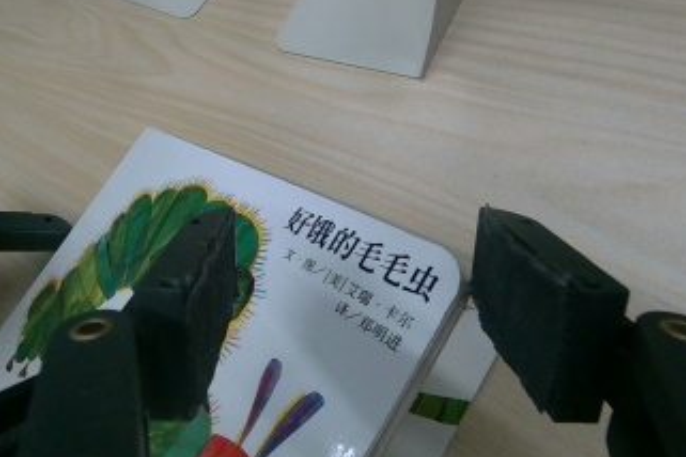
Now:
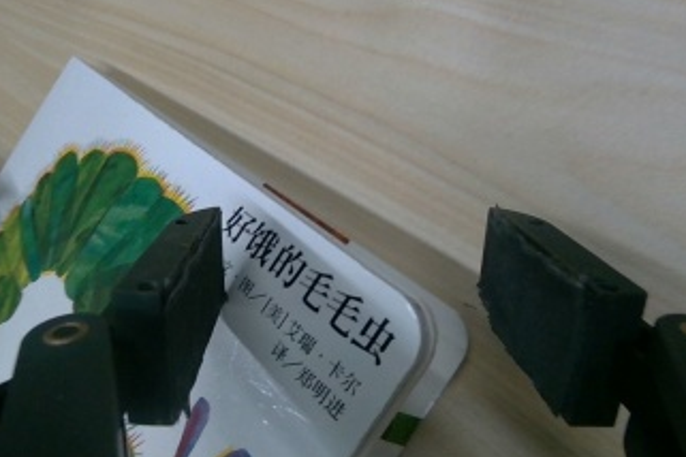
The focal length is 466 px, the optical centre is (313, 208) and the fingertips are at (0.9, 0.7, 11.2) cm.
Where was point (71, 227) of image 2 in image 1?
[145, 250]
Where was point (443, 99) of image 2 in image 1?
[444, 152]
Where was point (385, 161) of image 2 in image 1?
[404, 198]
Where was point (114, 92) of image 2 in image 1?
[184, 145]
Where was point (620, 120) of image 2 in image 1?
[572, 162]
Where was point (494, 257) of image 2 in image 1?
[484, 256]
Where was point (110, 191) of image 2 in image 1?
[181, 216]
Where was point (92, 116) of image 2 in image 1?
[165, 165]
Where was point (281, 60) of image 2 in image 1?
[314, 128]
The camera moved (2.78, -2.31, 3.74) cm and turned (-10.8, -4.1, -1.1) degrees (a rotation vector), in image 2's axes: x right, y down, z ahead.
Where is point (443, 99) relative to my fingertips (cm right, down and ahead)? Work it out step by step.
In image 1: (444, 152)
Lens distortion: small
Without the rotation = (444, 152) rotated by (10.8, 4.1, 1.1) degrees = (489, 60)
Parallax in x = 489 - 443 = 46 px
Pixels from centre = 489 - 313 = 176 px
Depth = (focal length * move right - pixels from centre * move ahead) / parallax = (466 * 2.78 - 176 * 3.74) / 46 = (1295.48 - 658.24) / 46 = 637.24 / 46 = 13.9 cm
Right of the camera = (x - centre x) * depth / focal length = (443 - 313) * 13.9 / 466 = 3.9 cm
Down from the camera = (y - centre y) * depth / focal length = (99 - 208) * 13.9 / 466 = -3.3 cm
Offset = (right, down, depth) - fingertips = (3.9, -3.3, 13.9) - (0.9, 0.7, 11.2) = (3.0, -4.0, 2.7) cm
Between the fingers? no
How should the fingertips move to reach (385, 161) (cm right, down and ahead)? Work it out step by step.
In image 1: (404, 198)
Lens distortion: small
Without the rotation = (404, 198) rotated by (10.8, 4.1, 1.1) degrees = (443, 110)
Parallax in x = 443 - 385 = 58 px
Pixels from centre = 443 - 313 = 130 px
Depth = (focal length * move right - pixels from centre * move ahead) / parallax = (466 * 2.78 - 130 * 3.74) / 58 = (1295.48 - 486.2) / 58 = 809.28 / 58 = 14.0 cm
Right of the camera = (x - centre x) * depth / focal length = (385 - 313) * 14.0 / 466 = 2.2 cm
Down from the camera = (y - centre y) * depth / focal length = (161 - 208) * 14.0 / 466 = -1.4 cm
Offset = (right, down, depth) - fingertips = (2.2, -1.4, 14.0) - (0.9, 0.7, 11.2) = (1.3, -2.1, 2.8) cm
Between the fingers? no
